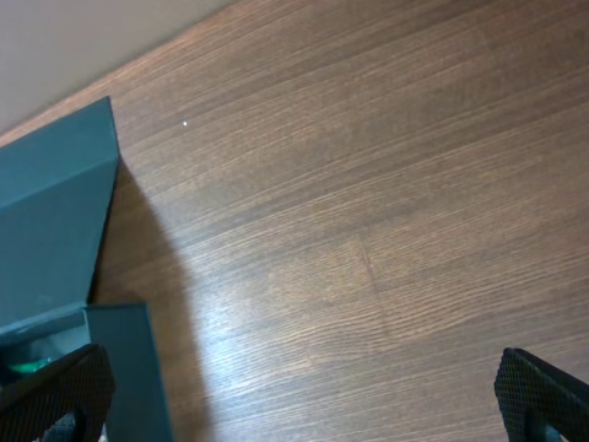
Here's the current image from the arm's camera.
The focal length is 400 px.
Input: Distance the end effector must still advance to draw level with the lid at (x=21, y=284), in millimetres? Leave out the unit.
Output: 244
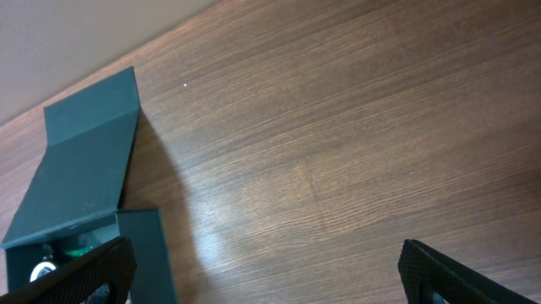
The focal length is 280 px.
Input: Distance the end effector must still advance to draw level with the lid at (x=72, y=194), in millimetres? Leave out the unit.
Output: 246
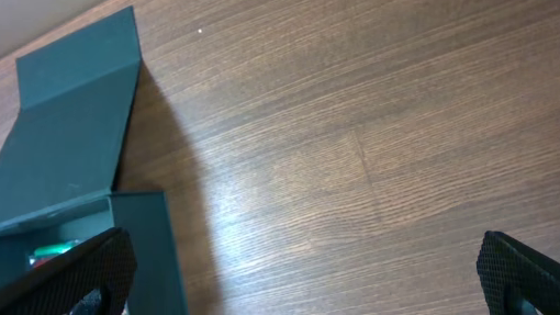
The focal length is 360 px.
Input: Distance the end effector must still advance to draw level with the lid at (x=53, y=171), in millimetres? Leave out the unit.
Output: 245
